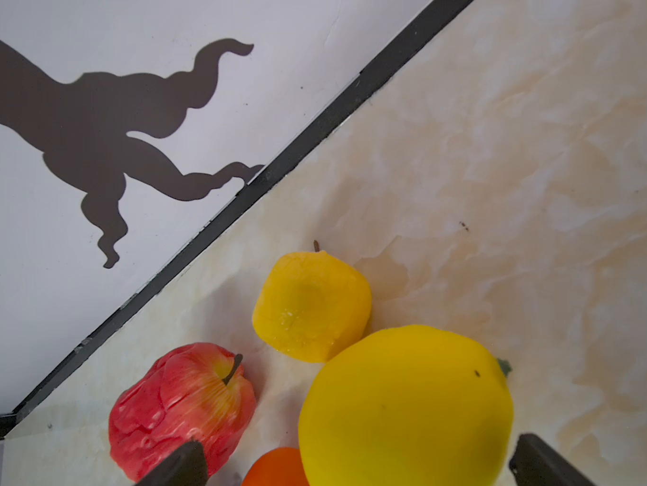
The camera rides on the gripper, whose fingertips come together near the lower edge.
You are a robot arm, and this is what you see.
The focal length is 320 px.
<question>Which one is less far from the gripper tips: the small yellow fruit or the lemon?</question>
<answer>The lemon is nearest.</answer>
